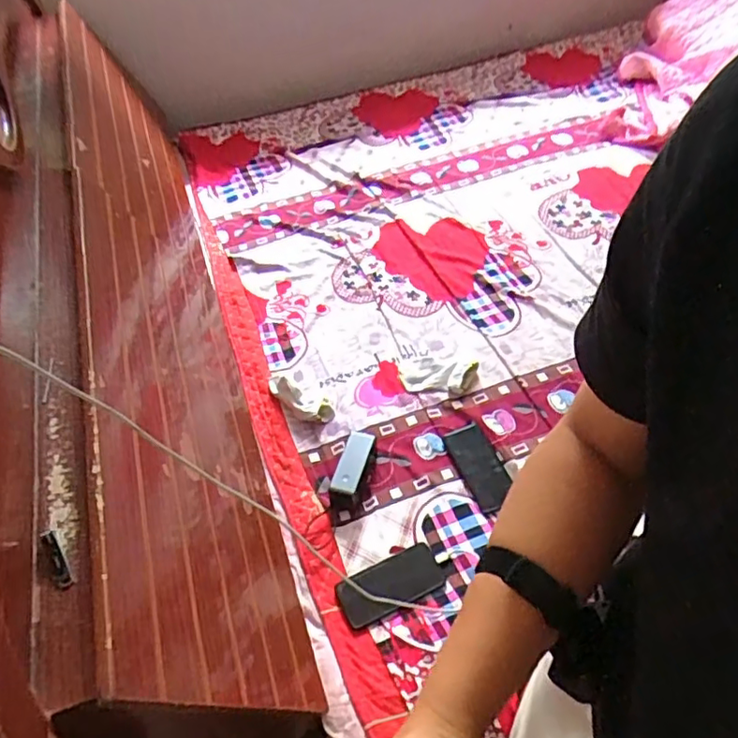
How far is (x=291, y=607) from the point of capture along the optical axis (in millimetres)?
931

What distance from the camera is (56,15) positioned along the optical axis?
1420 mm

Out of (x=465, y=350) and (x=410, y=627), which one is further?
(x=465, y=350)

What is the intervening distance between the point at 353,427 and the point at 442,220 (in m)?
0.673

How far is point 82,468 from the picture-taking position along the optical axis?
652 millimetres

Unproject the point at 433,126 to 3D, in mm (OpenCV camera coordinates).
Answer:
(207, -780, 1910)

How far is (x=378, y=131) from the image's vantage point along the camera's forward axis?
6.080 ft

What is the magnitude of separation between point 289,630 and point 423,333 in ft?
2.128

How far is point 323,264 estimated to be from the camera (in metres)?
1.437

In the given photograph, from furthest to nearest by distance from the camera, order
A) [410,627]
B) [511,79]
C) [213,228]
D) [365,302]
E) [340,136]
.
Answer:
1. [511,79]
2. [340,136]
3. [213,228]
4. [365,302]
5. [410,627]

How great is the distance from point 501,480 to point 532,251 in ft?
2.130

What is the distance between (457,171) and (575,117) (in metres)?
0.487

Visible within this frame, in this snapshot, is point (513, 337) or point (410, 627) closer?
point (410, 627)

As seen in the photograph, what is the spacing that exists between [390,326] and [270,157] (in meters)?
0.772

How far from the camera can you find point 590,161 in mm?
1695

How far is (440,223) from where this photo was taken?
151.5 centimetres

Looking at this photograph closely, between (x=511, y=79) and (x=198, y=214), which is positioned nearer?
(x=198, y=214)

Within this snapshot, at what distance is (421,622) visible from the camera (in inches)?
34.67

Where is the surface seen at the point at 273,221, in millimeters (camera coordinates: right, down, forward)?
(-250, -384, 1544)

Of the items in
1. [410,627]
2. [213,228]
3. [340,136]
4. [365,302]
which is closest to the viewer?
[410,627]

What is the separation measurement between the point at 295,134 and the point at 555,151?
796mm

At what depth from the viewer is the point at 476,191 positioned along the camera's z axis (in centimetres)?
160.2

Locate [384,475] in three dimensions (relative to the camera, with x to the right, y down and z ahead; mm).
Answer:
(28, 190, 1058)
